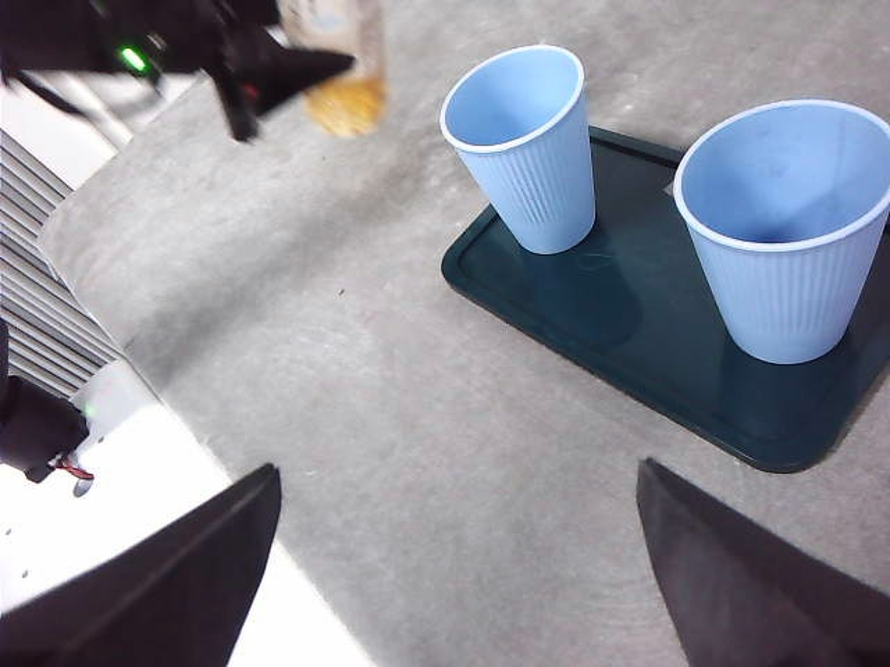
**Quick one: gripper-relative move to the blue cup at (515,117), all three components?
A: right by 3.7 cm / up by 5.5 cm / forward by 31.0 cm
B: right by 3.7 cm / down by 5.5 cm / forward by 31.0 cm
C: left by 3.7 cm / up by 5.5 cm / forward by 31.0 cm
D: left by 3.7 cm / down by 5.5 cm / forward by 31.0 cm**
A

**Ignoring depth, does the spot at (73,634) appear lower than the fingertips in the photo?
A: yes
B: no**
A

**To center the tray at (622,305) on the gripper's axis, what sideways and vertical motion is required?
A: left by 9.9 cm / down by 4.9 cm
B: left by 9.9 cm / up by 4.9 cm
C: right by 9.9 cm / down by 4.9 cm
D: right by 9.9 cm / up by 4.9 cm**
C

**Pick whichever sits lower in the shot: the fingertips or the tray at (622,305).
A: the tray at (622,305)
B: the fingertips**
B

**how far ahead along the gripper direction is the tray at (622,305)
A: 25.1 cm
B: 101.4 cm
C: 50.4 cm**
A

